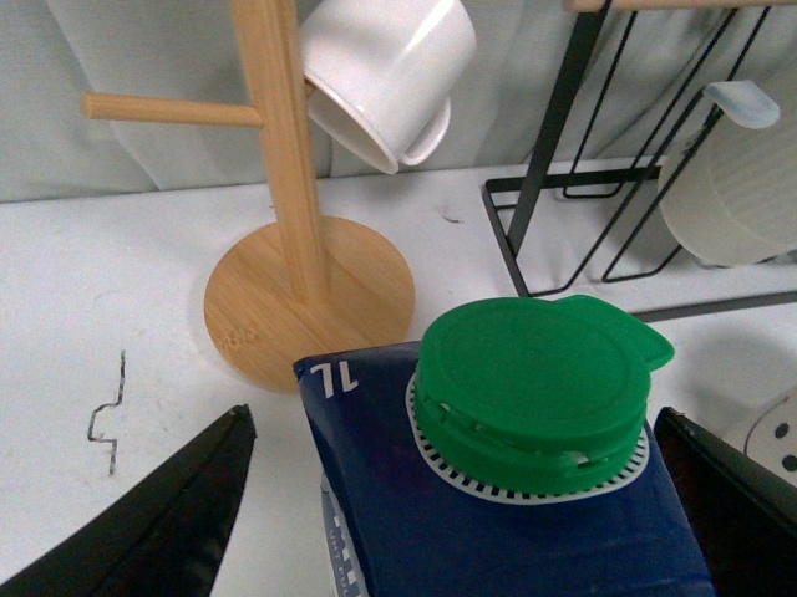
The remaining forward travel before the fingers are even with the cup at x=386, y=61 is fourteen centimetres.
You point straight at the cup at x=386, y=61 after moving one centimetre left and six centimetres up.
